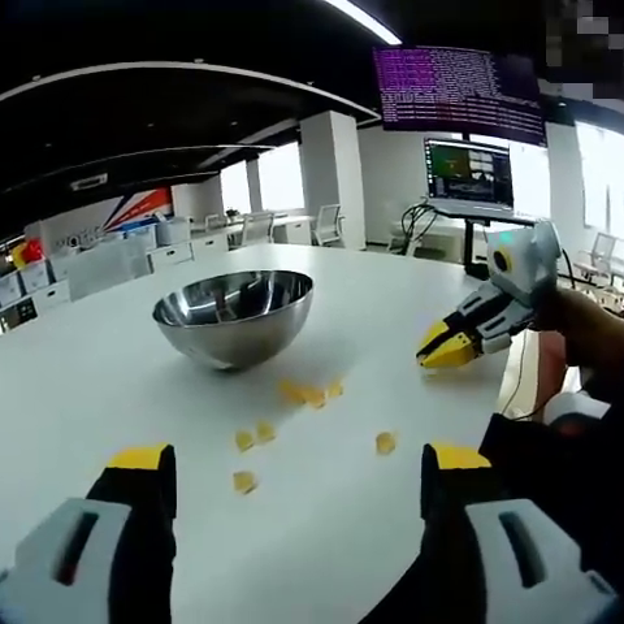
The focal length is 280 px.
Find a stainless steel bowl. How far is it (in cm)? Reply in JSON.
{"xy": [229, 330], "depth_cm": 25.0}
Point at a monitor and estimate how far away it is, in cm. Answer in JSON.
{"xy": [466, 172], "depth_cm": 71.6}
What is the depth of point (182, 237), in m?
2.331
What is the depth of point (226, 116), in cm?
350.2
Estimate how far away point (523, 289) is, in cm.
20.5
